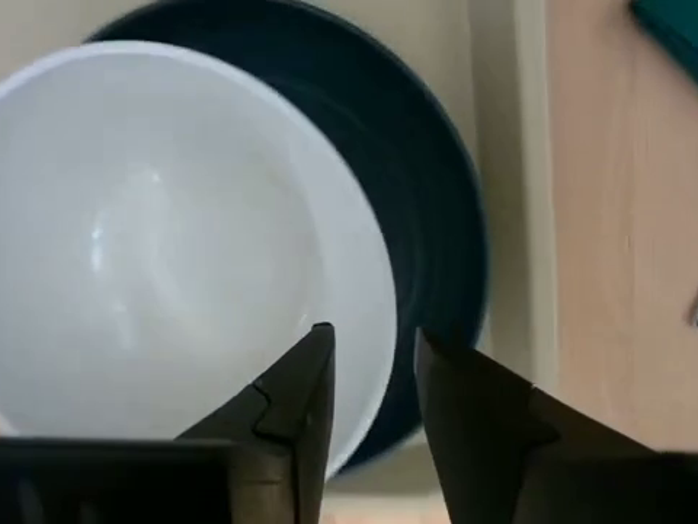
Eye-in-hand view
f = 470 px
1. Assess if the white bowl near (140, 248) is at a larger distance from the camera than the point at (67, 149). Write 1 for yes and 0 for no.
1
2. Judge whether the dark blue plate near (436, 219) lies more than 13 centimeters away from the camera. Write 1 for yes and 0 for no.
1
3. Which is closer to the camera if you compare the point at (419, 449) and the point at (690, 125)? Answer in a sentence.
The point at (690, 125) is the nearer one.
4. I want to know how far the point at (573, 162) is from the camera. Answer in a sentence.
The camera is 19.0 centimeters from the point at (573, 162).
